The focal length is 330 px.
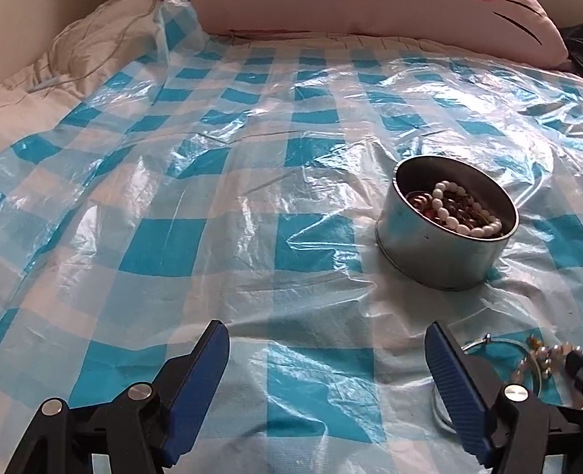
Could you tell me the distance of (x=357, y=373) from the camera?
0.516 feet

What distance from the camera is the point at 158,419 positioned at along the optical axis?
6.9 cm

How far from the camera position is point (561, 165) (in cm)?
27.3

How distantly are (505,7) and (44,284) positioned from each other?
106.6 cm

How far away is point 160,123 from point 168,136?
0.075 meters

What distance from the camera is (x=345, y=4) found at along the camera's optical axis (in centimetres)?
68.1

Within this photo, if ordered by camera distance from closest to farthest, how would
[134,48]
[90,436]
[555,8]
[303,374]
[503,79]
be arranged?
[90,436]
[303,374]
[134,48]
[503,79]
[555,8]

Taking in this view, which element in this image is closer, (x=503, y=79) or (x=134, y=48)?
(x=134, y=48)

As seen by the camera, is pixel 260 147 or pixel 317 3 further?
pixel 317 3

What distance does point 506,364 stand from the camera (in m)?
0.151

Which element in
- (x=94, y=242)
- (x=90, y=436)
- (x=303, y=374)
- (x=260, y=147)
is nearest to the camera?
(x=90, y=436)

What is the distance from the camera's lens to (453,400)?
0.080 m

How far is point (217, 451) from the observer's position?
0.387 feet

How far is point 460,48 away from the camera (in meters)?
0.683

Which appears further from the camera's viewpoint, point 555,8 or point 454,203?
point 555,8

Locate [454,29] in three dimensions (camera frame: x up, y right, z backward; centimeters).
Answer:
(54.6, 40.8, -65.9)

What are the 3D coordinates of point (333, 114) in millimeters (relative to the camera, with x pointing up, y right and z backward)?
(151, 50, -389)

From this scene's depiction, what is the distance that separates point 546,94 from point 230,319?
0.762 m

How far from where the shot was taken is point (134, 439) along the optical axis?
2.25 inches

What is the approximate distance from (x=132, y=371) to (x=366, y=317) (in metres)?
0.135

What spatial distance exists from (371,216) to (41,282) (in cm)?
24.6

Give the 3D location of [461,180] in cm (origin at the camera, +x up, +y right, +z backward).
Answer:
(4.7, 13.8, -24.4)

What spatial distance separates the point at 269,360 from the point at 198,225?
0.124 metres
